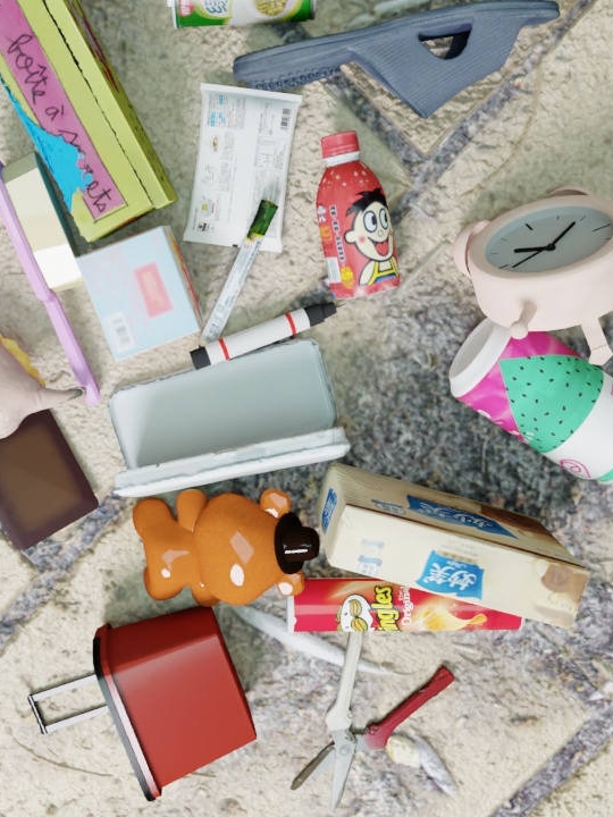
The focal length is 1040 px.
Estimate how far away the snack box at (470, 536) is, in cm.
89.9
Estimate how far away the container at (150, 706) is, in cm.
95.7
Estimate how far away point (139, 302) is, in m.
0.85
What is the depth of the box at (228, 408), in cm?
91.1
